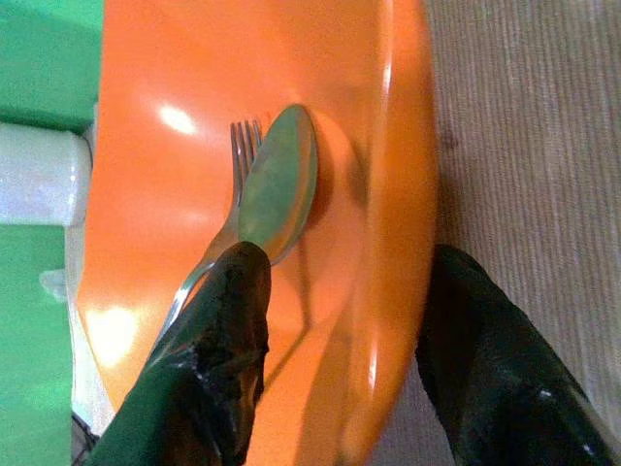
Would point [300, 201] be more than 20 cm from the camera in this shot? no
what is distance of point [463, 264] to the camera 7.6 cm
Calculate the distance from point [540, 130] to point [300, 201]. 7.8 cm
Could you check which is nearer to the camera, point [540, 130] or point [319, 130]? point [540, 130]
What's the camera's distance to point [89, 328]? 19.9 cm
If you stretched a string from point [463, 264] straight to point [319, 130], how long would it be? 8.5 cm
